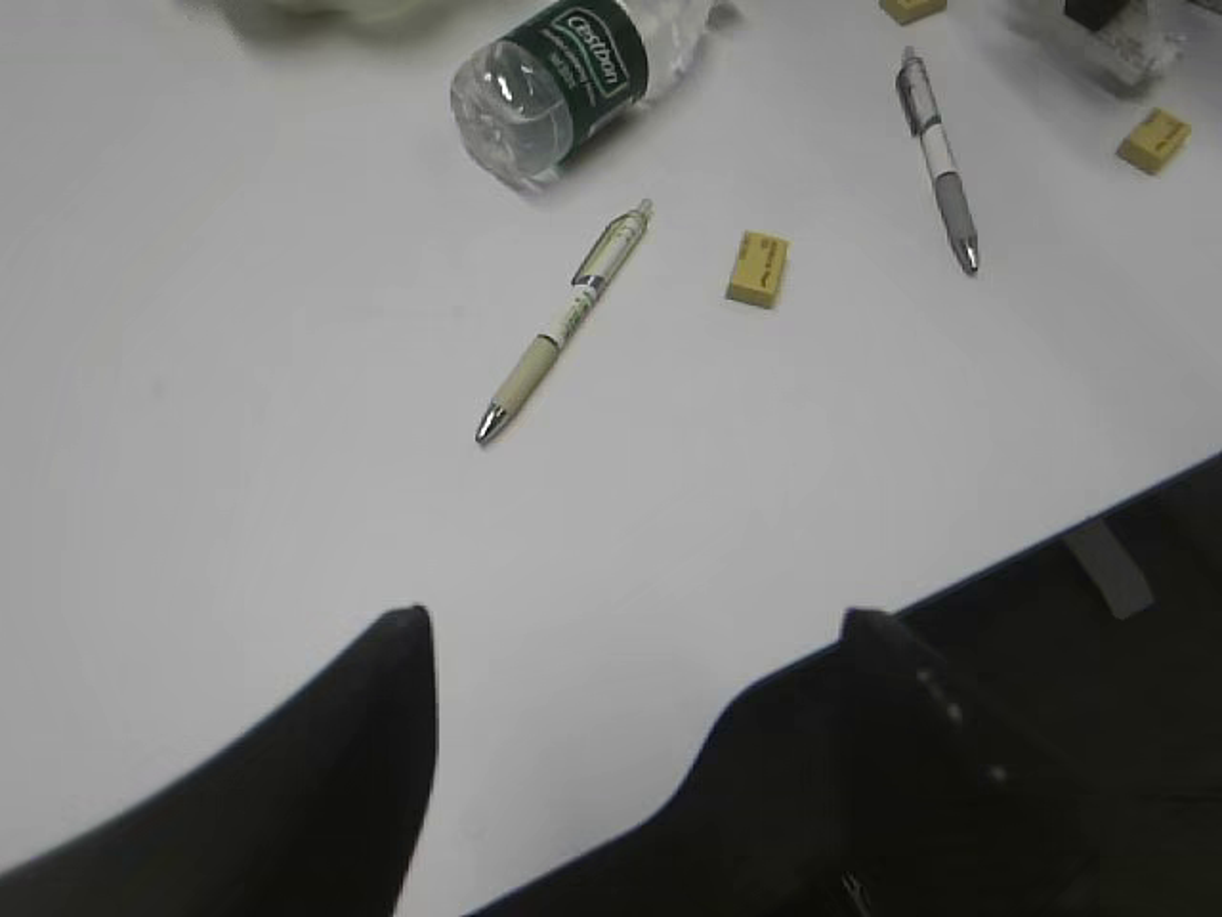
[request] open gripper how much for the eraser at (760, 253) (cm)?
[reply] I'd put it at 2.0 cm.
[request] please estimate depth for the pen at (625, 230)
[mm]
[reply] Its depth is about 427 mm.
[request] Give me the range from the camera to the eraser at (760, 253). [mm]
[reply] That's 420 mm.
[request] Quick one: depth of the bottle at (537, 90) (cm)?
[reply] Roughly 41.3 cm.
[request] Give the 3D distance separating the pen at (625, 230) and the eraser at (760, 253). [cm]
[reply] Roughly 6.2 cm in a straight line.
